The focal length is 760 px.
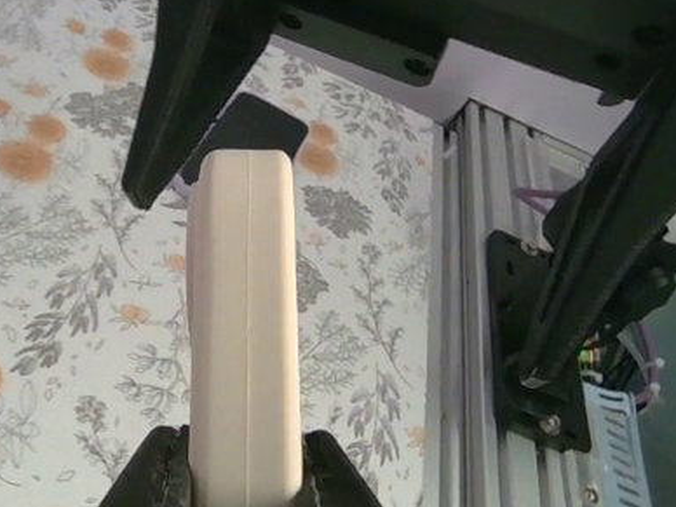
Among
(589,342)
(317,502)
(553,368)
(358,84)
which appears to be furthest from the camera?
(358,84)

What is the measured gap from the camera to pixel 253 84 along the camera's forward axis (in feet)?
2.243

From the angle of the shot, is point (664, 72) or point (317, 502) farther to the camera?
point (664, 72)

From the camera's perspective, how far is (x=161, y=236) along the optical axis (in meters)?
0.514

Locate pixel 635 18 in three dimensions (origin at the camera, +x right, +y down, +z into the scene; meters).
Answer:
(0.062, -0.050, 0.166)

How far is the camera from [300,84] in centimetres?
71.9

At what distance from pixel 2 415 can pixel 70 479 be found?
5.0cm

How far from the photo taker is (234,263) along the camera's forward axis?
0.287 feet

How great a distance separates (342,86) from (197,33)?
591mm

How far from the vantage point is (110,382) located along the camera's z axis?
42.6 cm

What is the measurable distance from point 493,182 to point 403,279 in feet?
0.657

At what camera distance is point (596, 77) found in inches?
7.74

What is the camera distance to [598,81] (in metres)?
0.198

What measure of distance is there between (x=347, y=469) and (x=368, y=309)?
483 millimetres

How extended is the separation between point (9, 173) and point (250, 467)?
0.465 meters

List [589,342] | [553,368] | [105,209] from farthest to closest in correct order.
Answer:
[589,342] > [105,209] > [553,368]

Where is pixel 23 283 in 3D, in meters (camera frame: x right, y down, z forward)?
(-0.191, 0.019, 0.439)

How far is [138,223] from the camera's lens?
1.682 feet

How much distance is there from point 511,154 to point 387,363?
1.139 ft

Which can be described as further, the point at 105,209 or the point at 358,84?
the point at 358,84

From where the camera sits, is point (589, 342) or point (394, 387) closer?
point (394, 387)

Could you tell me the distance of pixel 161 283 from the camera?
489 mm

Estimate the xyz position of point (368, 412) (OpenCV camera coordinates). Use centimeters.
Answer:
(1.8, 10.1, 50.2)
